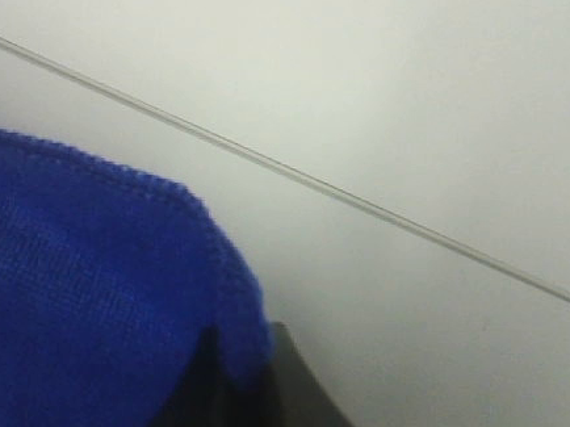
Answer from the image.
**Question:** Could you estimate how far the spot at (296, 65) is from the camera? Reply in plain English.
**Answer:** Roughly 219 mm from the viewpoint.

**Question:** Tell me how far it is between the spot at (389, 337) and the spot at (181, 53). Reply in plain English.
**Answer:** Estimated: 112 mm.

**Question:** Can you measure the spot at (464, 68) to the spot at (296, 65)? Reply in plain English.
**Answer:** Straight line: 56 mm.

